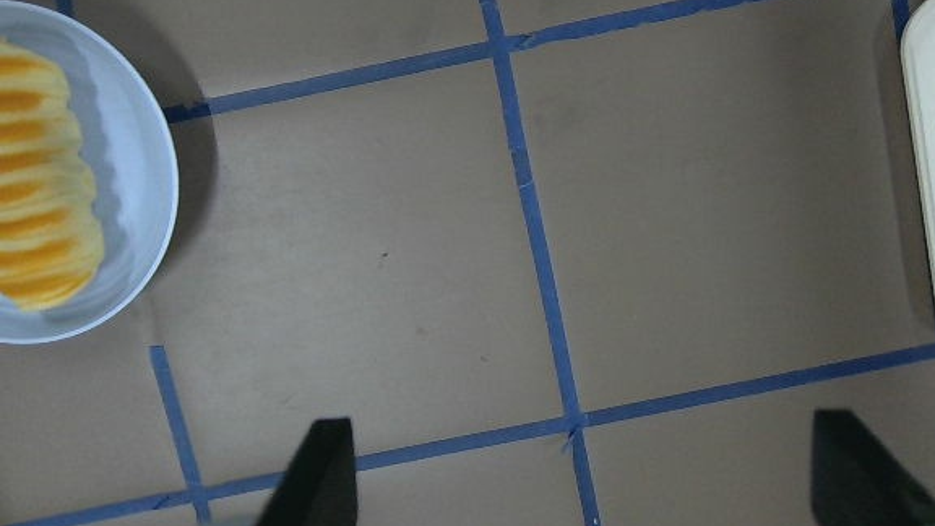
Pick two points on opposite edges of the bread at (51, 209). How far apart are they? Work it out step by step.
Real size ~ 14.1 cm
Endpoints: (51, 62), (51, 307)
Size in pixels = 307 - 62 = 245 px
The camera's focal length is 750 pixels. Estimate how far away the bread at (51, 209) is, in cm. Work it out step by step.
Depth = focal length * real size / size in pixels = 750 * 14.1 / 245 = 43.2 cm
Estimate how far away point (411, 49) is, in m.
0.447
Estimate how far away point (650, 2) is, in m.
0.445
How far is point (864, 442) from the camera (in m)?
0.130
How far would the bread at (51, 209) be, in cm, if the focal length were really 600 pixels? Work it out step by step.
Depth = focal length * real size / size in pixels = 600 * 14.1 / 245 = 34.5 cm
